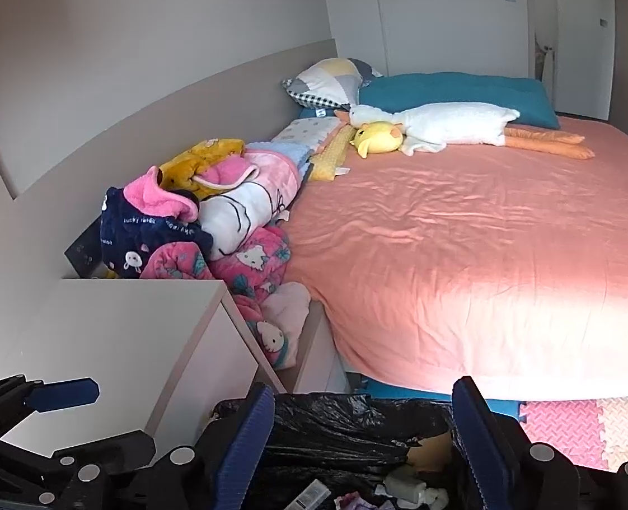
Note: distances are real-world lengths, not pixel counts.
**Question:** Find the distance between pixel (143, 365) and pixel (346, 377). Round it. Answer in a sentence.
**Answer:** I'd say 0.80m.

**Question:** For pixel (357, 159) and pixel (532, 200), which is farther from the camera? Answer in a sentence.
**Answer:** Pixel (357, 159) is the more distant one.

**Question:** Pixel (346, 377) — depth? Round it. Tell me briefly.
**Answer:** About 1.06m from the camera.

